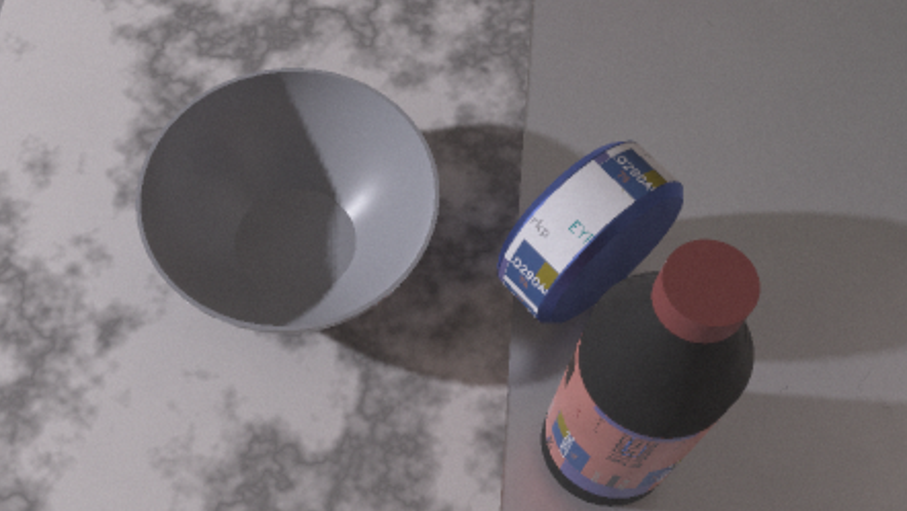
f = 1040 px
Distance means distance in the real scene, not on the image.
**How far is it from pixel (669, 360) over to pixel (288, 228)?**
about 23.0 cm

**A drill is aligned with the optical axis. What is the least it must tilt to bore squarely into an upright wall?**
about 62°

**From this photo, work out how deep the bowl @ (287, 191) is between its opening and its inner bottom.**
about 4.6 cm

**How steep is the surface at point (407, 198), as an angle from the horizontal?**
about 52°

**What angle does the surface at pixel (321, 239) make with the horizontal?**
about 0°

